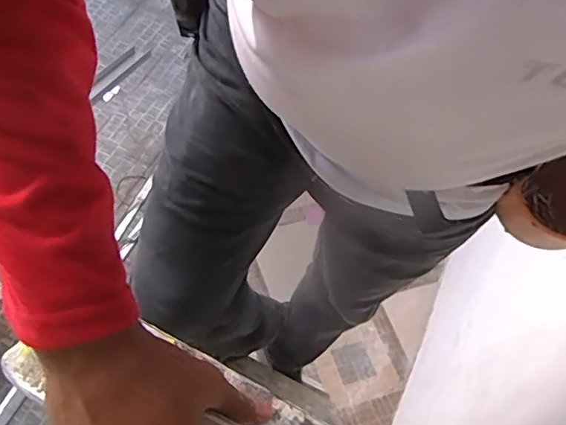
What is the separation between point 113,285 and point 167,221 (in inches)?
10.40

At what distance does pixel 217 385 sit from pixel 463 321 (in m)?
1.524

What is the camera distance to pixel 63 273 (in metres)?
0.270

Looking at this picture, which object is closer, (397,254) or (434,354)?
(397,254)

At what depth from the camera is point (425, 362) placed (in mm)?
2007

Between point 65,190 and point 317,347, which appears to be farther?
point 317,347

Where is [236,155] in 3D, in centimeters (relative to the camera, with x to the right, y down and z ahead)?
(-4.9, -5.8, 55.8)

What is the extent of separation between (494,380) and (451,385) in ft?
0.891

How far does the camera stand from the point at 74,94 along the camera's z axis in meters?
0.285

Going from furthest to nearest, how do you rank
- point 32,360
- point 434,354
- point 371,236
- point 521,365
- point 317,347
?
point 434,354 → point 521,365 → point 317,347 → point 371,236 → point 32,360

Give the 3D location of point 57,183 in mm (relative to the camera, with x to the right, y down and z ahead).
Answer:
(-116, -15, 268)

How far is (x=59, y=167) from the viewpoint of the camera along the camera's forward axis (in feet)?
0.884

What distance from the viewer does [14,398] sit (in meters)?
1.796

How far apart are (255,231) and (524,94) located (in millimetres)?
386

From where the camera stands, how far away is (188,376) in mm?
303

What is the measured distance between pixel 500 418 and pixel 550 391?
187 mm

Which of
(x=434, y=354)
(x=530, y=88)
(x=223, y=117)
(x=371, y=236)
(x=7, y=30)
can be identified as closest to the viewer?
(x=530, y=88)

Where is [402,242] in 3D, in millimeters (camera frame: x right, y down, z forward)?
(135, 35, 653)

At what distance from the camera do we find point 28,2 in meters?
0.262

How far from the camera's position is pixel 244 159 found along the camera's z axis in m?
0.563

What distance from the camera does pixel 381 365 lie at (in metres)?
2.155

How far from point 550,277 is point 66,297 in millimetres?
1154
